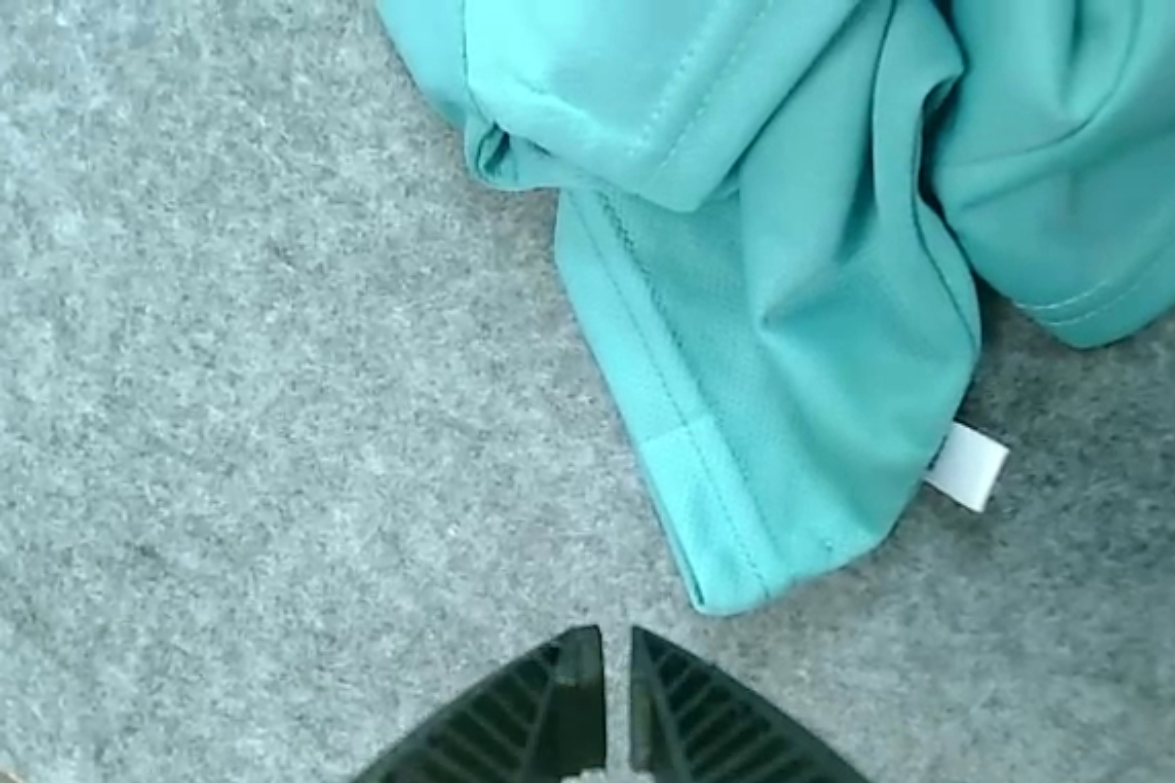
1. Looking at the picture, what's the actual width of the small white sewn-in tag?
~1.2cm.
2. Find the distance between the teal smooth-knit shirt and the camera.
~17.8cm.
